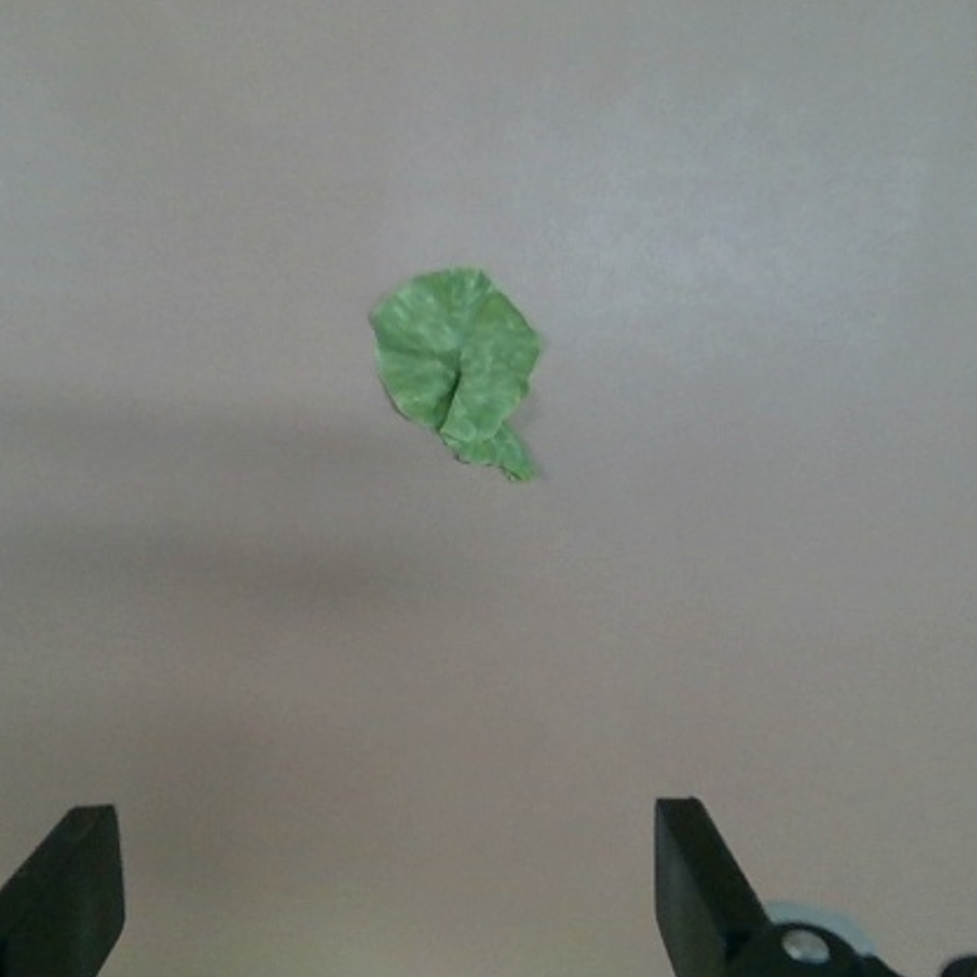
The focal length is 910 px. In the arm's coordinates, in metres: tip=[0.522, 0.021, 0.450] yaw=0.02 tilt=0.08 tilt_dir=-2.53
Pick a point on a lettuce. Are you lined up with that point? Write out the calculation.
Lettuce: at (458, 369)
Going straight down, the gripper lands at: (475, 465)
Offset right in the image ≈ -0.010 m
Offset up in the image ≈ 0.063 m
Image right, in the arm's axes = (cos(yaw), sin(yaw)) = (cos(0.02), sin(0.02)) = (1.000, 0.020)
Image up, in the arm's axes = (-sin(yaw), cos(yaw)) = (-0.020, 1.000)
Move = offset right × image right + offset up × image up = -0.010 × (1.000, 0.020) + 0.063 × (-0.020, 1.000) = (-0.011, 0.063) m
Goal = tip + move = (0.522, 0.021) + (-0.011, 0.063) = (0.511, 0.084) m
Length of the move = √((-0.011)² + 0.063²) = 0.064 m
Lined up (within 0.02 m)? 0.064 ≥ 0.02, so no
